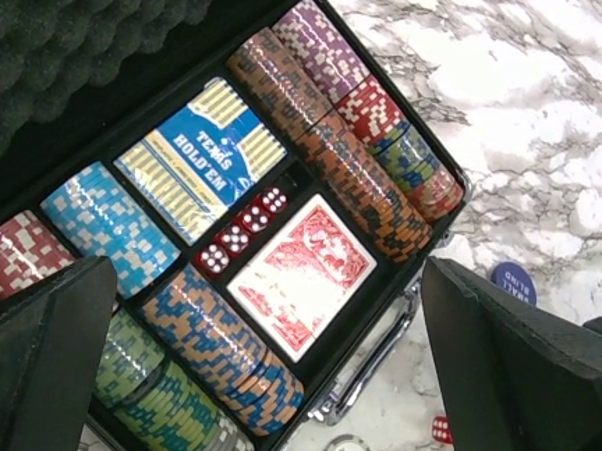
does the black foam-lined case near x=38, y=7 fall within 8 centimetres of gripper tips No.
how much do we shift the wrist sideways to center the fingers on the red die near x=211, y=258 4.0 centimetres left.
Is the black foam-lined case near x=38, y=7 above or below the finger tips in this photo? Above.
